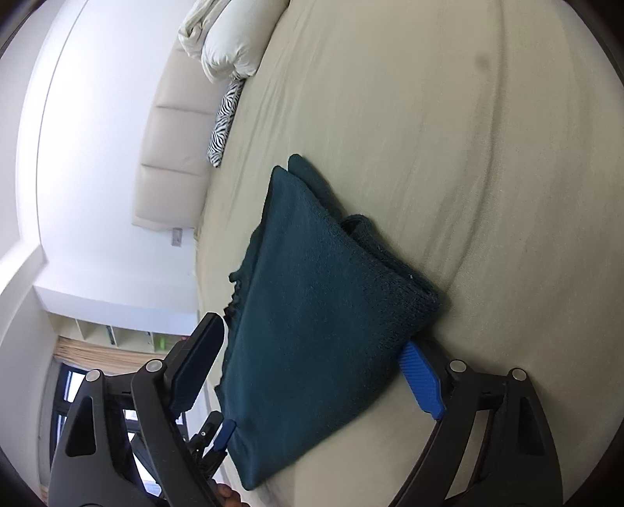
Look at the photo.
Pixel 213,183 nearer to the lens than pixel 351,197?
No

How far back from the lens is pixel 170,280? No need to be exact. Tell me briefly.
The camera is 7 feet from pixel 170,280.

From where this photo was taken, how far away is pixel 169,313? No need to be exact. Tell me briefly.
Looks like 6 feet.

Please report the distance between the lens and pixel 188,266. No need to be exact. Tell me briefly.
Roughly 7 feet from the viewpoint.

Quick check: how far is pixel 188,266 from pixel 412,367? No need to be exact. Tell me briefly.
I'd say 8 feet.

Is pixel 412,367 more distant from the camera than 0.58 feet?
No

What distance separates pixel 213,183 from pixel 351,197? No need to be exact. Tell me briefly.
My estimate is 5 feet.

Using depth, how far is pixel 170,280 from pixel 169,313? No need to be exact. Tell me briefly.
Somewhere around 1 foot.

